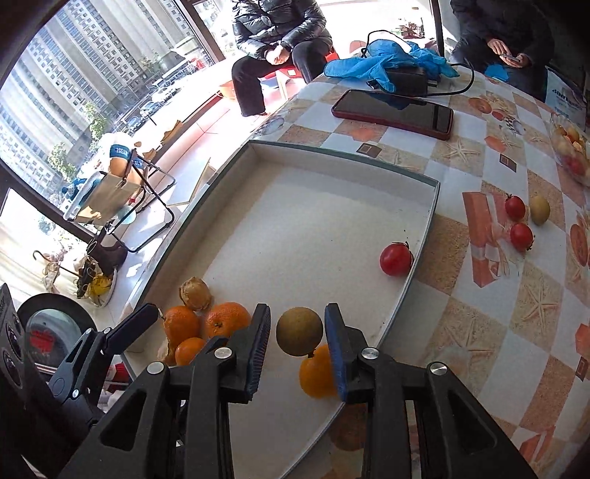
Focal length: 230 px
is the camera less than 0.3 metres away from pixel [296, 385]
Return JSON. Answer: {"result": true}
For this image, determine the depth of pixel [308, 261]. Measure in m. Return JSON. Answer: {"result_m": 0.19}
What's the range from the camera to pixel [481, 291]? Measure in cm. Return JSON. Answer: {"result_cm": 13}
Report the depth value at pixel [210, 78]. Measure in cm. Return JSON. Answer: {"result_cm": 131}
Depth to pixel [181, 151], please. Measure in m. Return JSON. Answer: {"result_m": 1.49}
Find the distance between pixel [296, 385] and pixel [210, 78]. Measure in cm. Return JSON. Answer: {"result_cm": 200}
